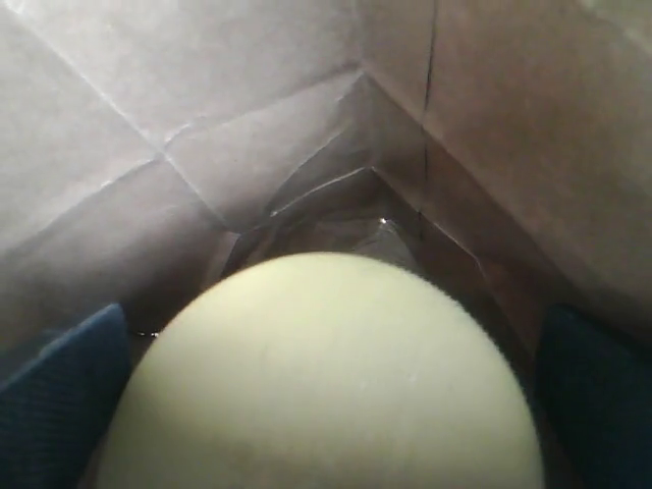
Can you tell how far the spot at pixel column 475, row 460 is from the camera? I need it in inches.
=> 2.5
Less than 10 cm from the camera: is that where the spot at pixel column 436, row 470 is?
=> yes
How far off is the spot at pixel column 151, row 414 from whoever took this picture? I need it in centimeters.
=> 6.8
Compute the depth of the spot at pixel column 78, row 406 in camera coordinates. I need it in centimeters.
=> 7.6
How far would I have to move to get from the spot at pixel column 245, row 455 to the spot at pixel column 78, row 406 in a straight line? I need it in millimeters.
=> 30
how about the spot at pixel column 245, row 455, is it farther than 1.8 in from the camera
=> yes
